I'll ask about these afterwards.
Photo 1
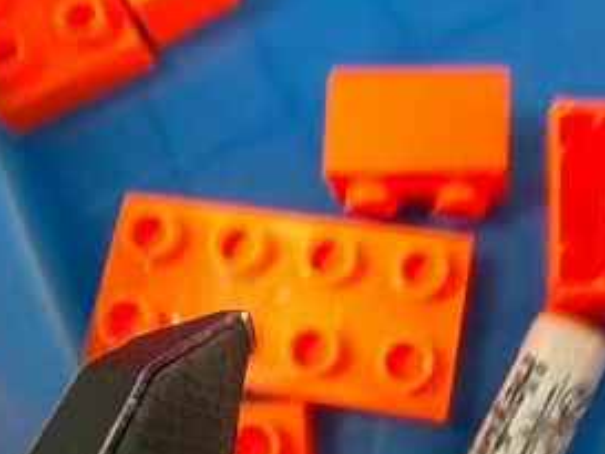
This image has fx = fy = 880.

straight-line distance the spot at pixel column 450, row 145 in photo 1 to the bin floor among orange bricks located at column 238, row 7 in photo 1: 5.9 centimeters
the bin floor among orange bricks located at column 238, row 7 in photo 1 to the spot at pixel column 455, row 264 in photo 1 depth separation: 3.8 centimeters
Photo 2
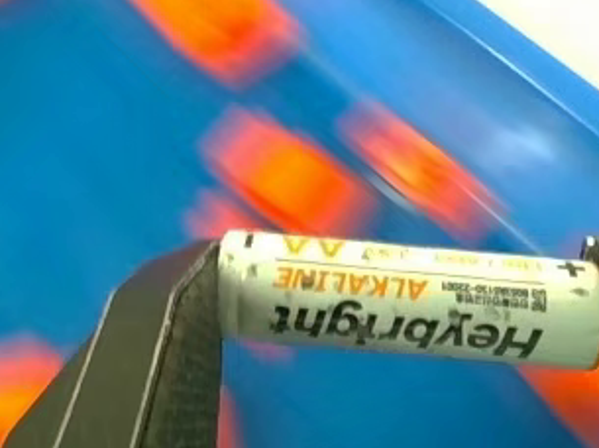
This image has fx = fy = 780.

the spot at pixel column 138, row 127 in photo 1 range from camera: 17.1 centimeters
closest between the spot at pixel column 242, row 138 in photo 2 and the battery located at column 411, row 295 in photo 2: The battery located at column 411, row 295 in photo 2
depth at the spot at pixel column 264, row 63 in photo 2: 23.5 centimeters
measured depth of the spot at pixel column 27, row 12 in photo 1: 17.5 centimeters
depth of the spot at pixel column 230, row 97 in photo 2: 23.3 centimeters
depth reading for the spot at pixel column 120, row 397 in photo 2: 6.7 centimeters
